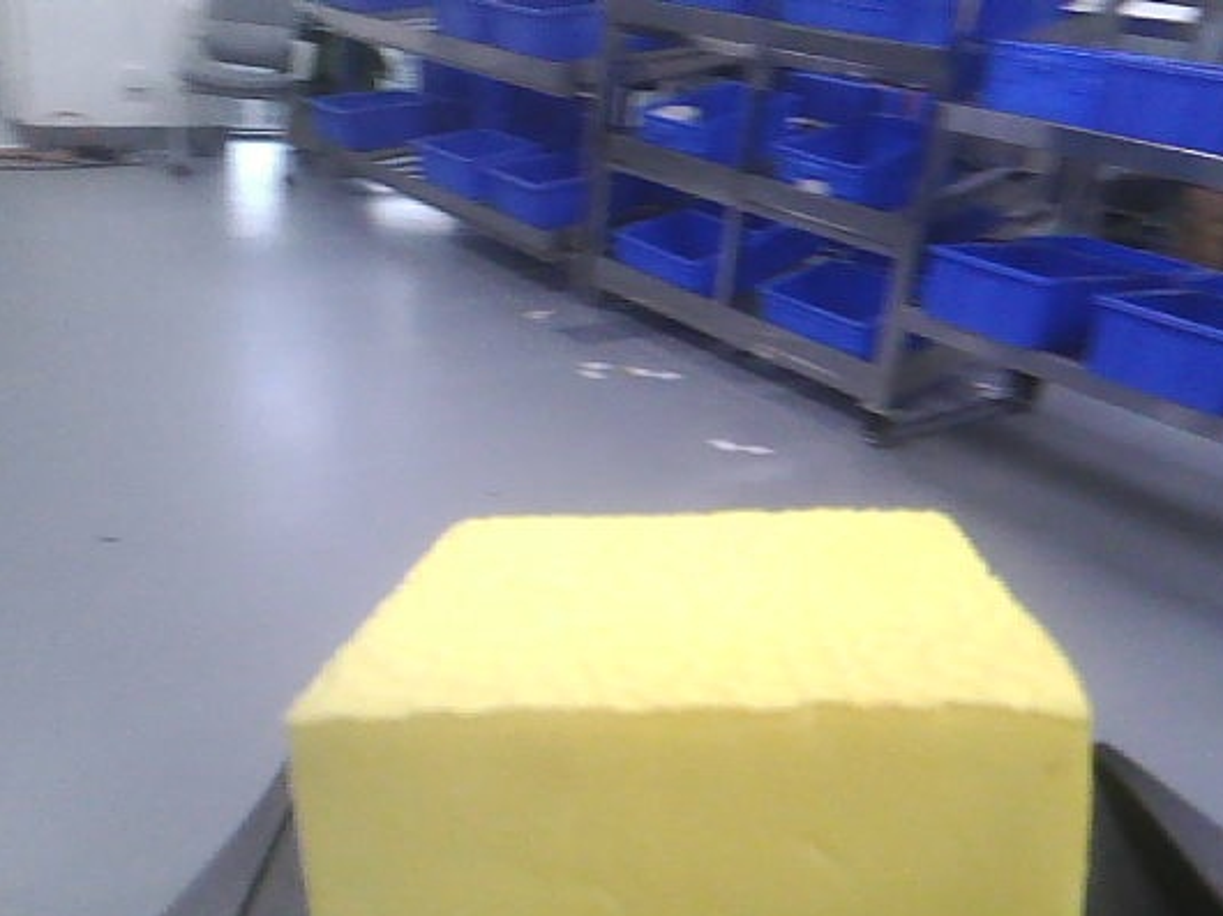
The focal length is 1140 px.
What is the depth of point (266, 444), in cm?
249.2
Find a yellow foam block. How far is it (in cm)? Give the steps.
Pixel: (693, 811)
Edge pixels: (296, 807), (1090, 807)
Size in the image = 1090 − 296 = 794 px
Physical size ≈ 5.7 cm
Distance from the camera = focal length × physical size ÷ size in the image = 1140 × 5.7 ÷ 794 = 8.2 cm
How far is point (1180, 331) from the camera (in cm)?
219.8
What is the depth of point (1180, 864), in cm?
9.3
